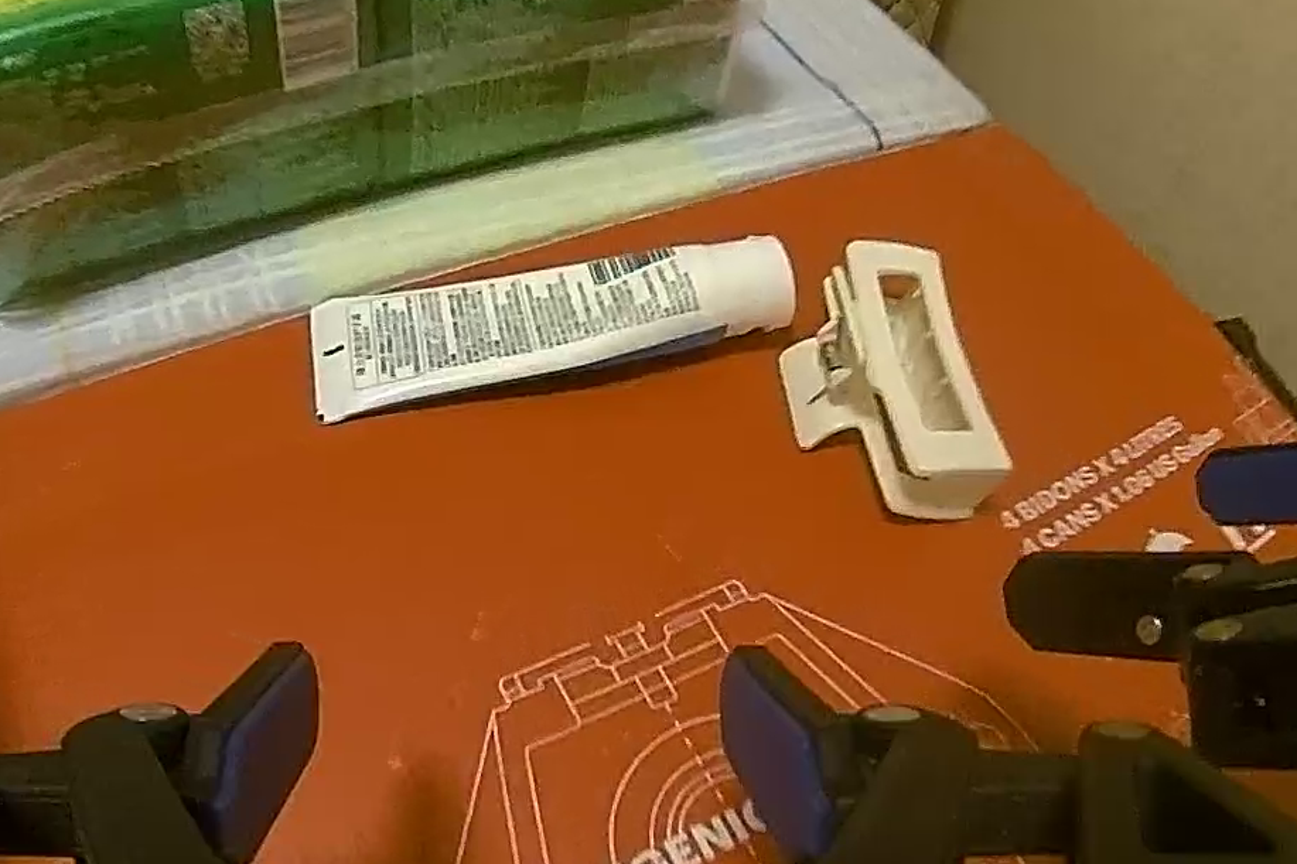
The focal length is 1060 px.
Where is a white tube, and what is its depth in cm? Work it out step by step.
Position in the image: (658, 303)
Opposite edges: (313, 364), (790, 269)
Size in pixels = sqrt((790 - 313)**2 + (364 - 269)**2) = 486 px
Physical size ~ 14.0 cm
Depth = focal length * physical size / size in pixels = 1060 * 14.0 / 486 = 30.5 cm
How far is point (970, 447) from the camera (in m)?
0.263
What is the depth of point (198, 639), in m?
0.245
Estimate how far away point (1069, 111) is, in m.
0.862
